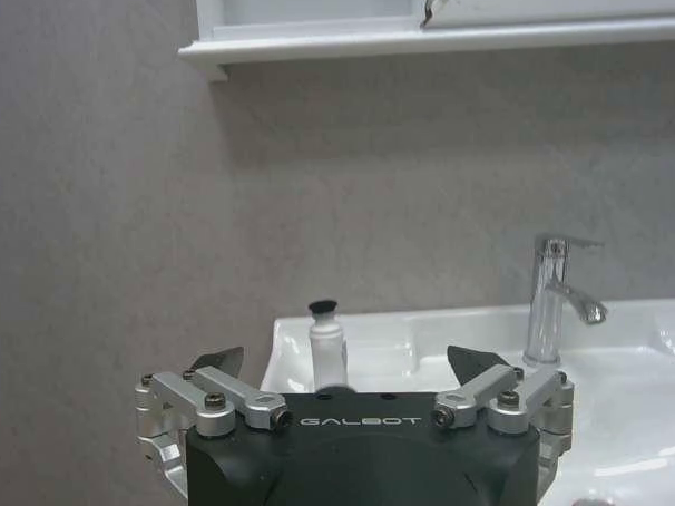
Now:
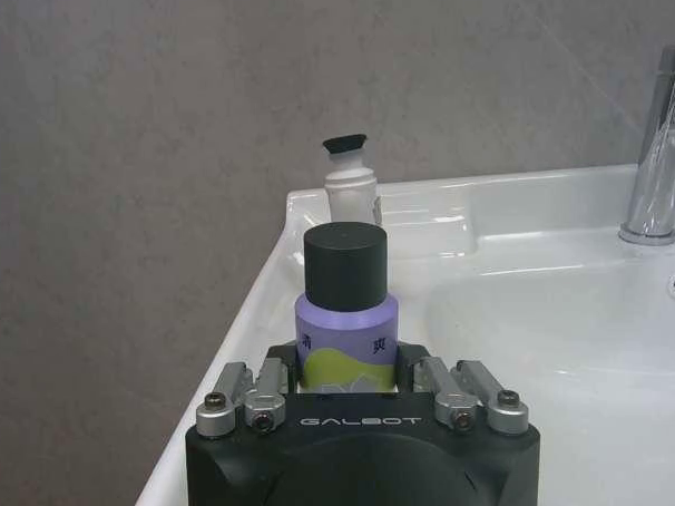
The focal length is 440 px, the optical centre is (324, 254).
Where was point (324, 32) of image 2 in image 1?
[307, 205]
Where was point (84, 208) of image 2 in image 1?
[104, 325]
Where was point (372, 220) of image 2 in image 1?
[341, 360]
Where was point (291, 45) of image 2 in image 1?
[282, 212]
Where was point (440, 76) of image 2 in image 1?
[390, 239]
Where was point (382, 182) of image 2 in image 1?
[348, 314]
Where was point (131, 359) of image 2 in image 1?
[127, 456]
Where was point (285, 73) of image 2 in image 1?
[277, 231]
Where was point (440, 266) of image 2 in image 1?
[391, 384]
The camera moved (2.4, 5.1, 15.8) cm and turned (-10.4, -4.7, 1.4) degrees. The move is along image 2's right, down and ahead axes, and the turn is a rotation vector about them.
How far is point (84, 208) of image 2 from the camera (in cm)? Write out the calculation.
In image 1: (104, 325)
Lens distortion: small
Corrected for the turn = (104, 325) rotated by (10.4, 4.7, -1.4) degrees = (151, 248)
Disparity in x = 151 − 84 = 67 px
Pixels from centre = 151 − 324 = -173 px
Depth = (focal length × move right − pixels from centre × move ahead) / disparity = (440 × 2.4 − (-173) × 15.8) / 67 = (1056 − (-2733.4)) / 67 = 3789.4 / 67 = 56.6 cm
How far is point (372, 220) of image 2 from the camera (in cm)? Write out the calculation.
In image 1: (341, 360)
Lens distortion: small
Corrected for the turn = (341, 360) rotated by (10.4, 4.7, -1.4) degrees = (378, 278)
Disparity in y = 278 − 220 = 58 px
Pixels from centre = 278 − 254 = 24 px
Depth = (focal length × move down − pixels from centre × move ahead) / disparity = (440 × 5.1 − 24 × 15.8) / 58 = (2244 − 379.2) / 58 = 1864.8 / 58 = 32.2 cm
